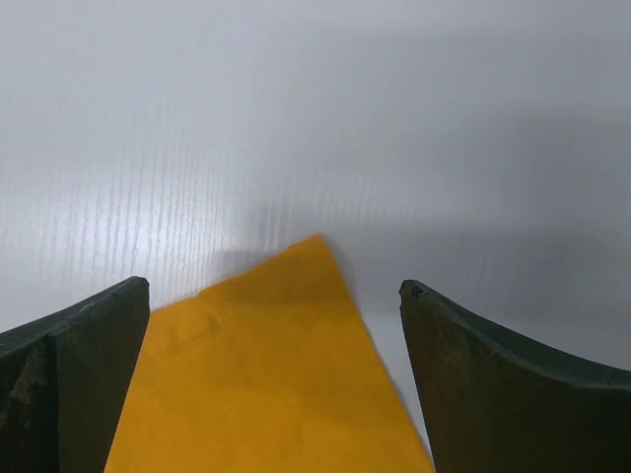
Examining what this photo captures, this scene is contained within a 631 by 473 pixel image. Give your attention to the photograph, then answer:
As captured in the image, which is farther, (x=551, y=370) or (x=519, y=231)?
(x=519, y=231)

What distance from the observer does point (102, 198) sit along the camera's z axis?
0.635 ft

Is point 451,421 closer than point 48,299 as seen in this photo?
Yes

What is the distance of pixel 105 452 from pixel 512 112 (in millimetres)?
194

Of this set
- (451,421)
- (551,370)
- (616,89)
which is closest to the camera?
(551,370)

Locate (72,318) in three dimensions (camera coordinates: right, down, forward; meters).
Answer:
(-0.058, 0.020, 0.098)

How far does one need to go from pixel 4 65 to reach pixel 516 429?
24.4 cm

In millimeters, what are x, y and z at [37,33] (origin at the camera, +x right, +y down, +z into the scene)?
(-130, -95, 190)

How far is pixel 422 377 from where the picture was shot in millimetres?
126

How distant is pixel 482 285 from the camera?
7.50 inches

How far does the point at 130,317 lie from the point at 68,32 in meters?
0.146

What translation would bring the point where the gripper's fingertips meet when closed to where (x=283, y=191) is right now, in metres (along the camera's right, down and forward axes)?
(0.001, -0.038, 0.042)

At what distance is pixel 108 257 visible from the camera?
0.640ft

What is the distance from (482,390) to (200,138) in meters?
0.154

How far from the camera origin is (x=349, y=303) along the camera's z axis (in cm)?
19.2

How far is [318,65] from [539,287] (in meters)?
0.136

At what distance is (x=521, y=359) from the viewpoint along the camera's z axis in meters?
0.082

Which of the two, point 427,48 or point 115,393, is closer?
point 115,393

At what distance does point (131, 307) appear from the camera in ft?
0.425

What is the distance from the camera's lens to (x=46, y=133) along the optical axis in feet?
0.632

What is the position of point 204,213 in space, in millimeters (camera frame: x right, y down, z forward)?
(-51, -11, 192)

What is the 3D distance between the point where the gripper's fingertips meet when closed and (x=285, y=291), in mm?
44

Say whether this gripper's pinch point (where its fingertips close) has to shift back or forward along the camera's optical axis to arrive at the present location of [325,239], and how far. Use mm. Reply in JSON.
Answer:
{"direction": "forward", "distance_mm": 43}

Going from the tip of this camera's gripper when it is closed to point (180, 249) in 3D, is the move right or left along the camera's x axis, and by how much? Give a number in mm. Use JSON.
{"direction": "left", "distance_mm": 47}

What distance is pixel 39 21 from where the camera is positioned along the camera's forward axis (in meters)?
0.190

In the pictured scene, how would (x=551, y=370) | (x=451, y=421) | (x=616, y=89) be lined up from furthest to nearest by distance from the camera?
(x=616, y=89) > (x=451, y=421) > (x=551, y=370)

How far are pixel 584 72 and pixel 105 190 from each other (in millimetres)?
216
